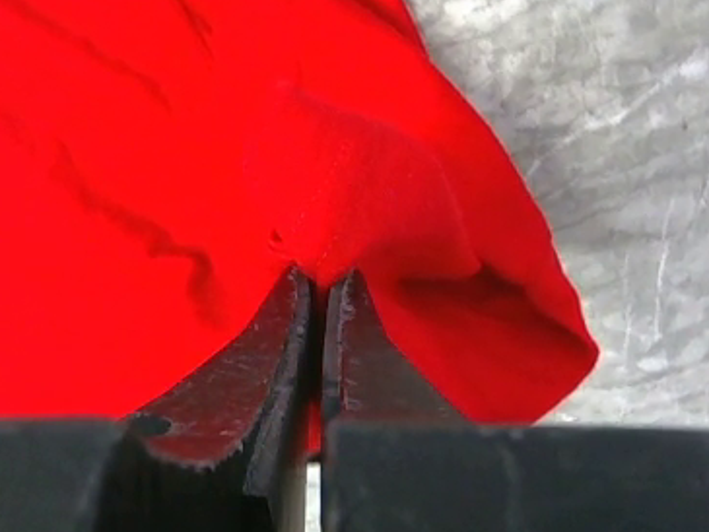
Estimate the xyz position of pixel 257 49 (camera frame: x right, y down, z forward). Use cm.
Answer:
(-3.2, -7.1, 24.4)

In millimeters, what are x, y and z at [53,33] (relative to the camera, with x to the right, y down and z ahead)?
(-107, -82, 263)

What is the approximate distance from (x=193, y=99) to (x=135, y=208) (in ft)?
0.16

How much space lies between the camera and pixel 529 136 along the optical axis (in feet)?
0.84

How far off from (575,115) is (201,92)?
0.13m

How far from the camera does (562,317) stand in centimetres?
23.8

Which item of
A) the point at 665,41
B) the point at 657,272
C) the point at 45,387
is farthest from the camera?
the point at 45,387

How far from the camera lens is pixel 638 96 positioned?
0.809 ft

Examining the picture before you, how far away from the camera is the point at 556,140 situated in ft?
0.83

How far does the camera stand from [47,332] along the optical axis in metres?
0.30

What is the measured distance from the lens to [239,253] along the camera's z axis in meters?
0.27

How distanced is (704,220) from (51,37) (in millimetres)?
234

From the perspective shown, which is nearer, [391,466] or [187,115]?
[391,466]

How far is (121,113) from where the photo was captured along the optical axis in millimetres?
269

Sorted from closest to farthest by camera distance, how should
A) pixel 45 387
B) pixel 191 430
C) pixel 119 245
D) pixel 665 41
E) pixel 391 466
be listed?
pixel 391 466, pixel 191 430, pixel 665 41, pixel 119 245, pixel 45 387

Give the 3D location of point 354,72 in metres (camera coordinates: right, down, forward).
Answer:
(0.000, -0.061, 0.238)

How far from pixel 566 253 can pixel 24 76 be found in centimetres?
20.2

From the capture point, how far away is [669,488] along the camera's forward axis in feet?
0.11

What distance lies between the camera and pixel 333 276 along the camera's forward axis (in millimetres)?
139

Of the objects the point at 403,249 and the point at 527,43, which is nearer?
the point at 403,249

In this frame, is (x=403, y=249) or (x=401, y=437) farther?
(x=403, y=249)

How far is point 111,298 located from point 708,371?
8.51 inches
